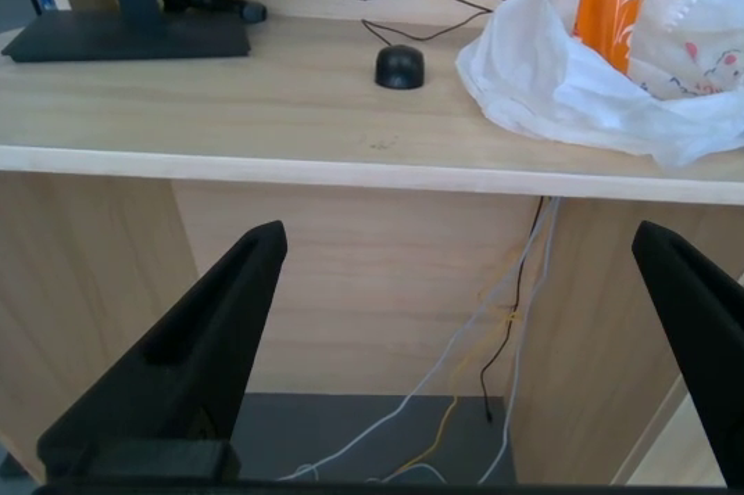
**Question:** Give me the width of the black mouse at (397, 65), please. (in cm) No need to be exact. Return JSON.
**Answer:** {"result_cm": 5}

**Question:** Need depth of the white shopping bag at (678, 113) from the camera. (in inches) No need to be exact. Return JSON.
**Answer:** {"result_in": 12}

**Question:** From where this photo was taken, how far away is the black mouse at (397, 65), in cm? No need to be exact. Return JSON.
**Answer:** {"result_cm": 46}

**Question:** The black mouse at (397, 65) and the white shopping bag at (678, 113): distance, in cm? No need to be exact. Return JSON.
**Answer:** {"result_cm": 27}

